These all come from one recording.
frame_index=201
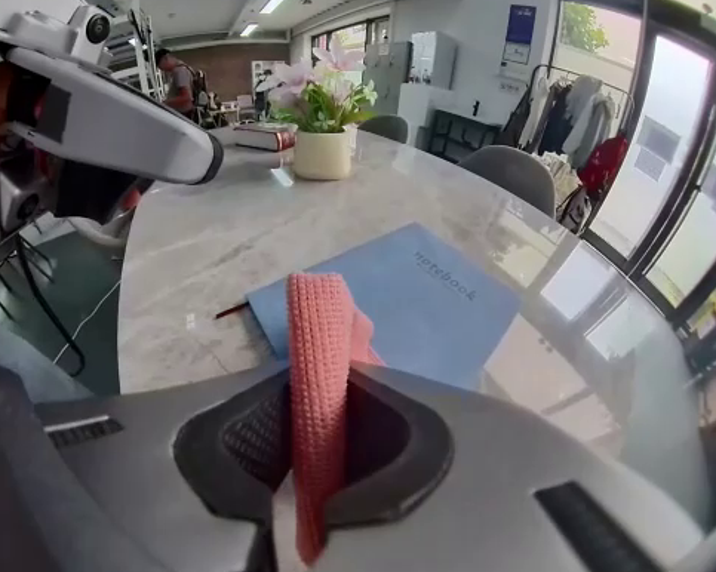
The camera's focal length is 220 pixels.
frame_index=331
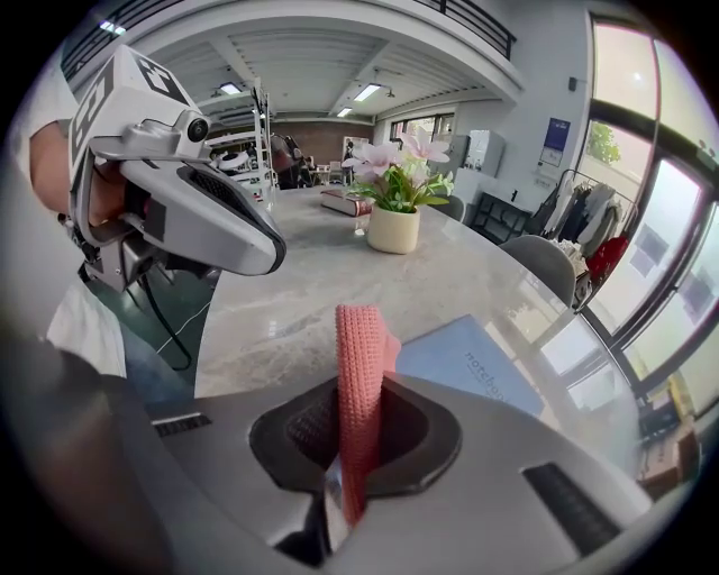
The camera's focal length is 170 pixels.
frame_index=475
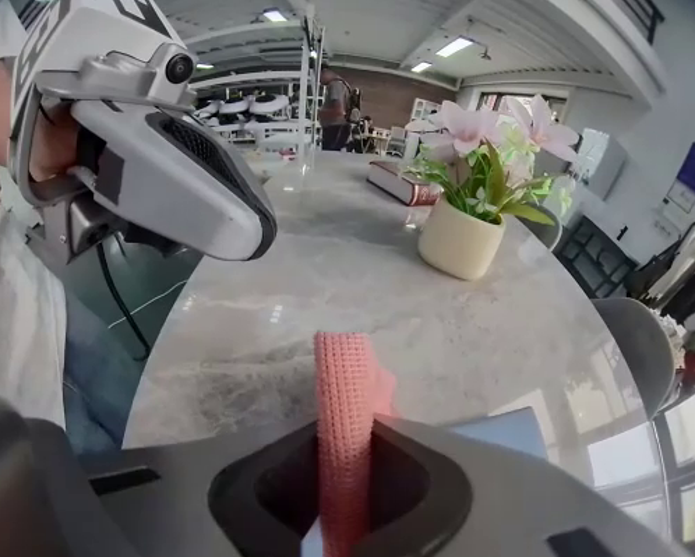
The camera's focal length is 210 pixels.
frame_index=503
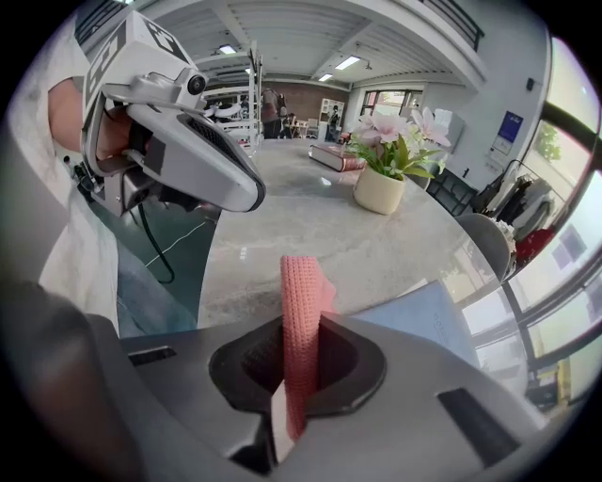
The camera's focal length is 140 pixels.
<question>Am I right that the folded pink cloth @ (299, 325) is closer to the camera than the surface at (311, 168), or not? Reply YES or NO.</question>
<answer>YES</answer>
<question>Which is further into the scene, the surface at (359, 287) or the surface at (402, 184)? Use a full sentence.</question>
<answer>From the camera's viewpoint, the farther of the surface at (359, 287) and the surface at (402, 184) is the surface at (402, 184).</answer>
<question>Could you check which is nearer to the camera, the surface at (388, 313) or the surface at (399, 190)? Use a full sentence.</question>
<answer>Of the two, the surface at (388, 313) and the surface at (399, 190), the one nearest the camera is the surface at (388, 313).</answer>
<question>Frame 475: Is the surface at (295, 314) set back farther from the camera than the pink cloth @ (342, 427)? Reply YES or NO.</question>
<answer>YES</answer>
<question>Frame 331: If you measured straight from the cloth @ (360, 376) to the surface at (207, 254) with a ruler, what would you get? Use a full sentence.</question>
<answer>A string stretched from the cloth @ (360, 376) to the surface at (207, 254) would measure 0.097 m.</answer>
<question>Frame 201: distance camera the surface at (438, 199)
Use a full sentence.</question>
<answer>In camera coordinates, the surface at (438, 199) has a depth of 0.349 m.</answer>
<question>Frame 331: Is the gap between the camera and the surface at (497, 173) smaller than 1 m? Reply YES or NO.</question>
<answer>NO</answer>
